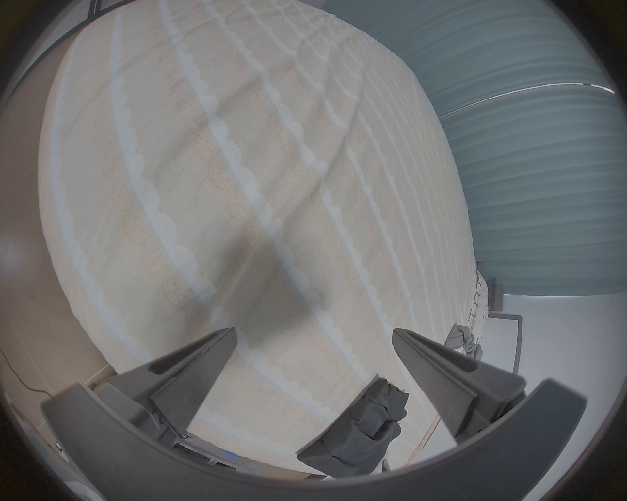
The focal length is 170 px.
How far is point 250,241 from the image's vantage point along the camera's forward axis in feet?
0.446

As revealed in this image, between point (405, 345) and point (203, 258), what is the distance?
5.68 inches

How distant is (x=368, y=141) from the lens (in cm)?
23.0

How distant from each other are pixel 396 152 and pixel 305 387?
0.408 meters

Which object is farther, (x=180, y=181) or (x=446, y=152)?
(x=446, y=152)

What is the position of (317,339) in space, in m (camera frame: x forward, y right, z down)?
(0.170, 0.005, 0.095)

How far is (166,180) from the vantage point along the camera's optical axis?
0.098 metres

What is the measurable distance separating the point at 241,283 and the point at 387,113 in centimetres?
42.0

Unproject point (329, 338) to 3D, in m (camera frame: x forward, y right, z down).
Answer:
(0.179, 0.018, 0.100)

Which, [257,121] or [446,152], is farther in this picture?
[446,152]

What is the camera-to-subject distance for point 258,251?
0.139 meters

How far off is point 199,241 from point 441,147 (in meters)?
0.930

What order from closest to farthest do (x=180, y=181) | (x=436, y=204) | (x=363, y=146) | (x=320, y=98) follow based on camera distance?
(x=180, y=181)
(x=320, y=98)
(x=363, y=146)
(x=436, y=204)

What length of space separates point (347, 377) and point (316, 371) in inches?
2.44

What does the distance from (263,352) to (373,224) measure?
20.3cm

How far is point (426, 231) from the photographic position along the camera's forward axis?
0.343 metres

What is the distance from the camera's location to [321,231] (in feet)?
0.579

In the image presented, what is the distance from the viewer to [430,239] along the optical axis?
35.3cm

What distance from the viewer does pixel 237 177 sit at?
0.130m

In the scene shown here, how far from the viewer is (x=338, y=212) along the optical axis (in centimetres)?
19.1

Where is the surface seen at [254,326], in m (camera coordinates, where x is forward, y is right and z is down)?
(0.134, -0.050, 0.065)

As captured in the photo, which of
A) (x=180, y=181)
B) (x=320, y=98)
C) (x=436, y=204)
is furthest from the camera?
(x=436, y=204)
